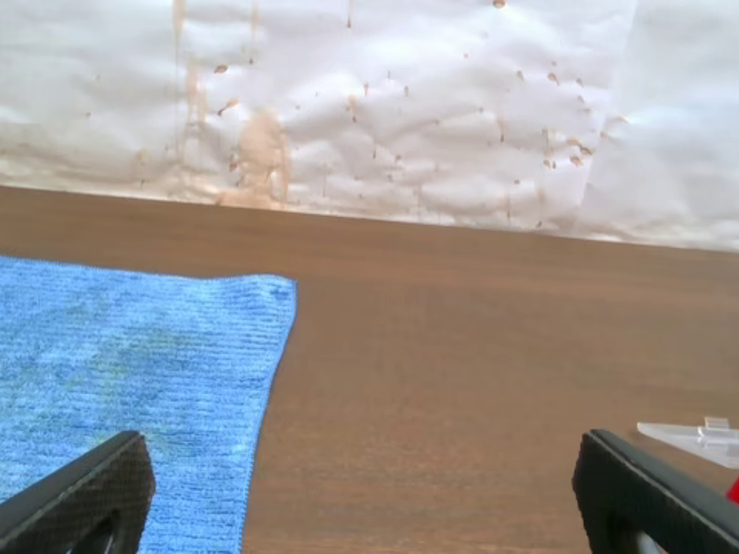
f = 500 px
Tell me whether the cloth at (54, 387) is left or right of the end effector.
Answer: left
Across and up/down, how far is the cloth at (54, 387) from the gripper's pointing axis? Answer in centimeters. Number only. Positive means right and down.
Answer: -21.2, 14.0
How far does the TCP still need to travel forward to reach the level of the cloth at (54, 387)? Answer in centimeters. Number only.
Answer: 18.2
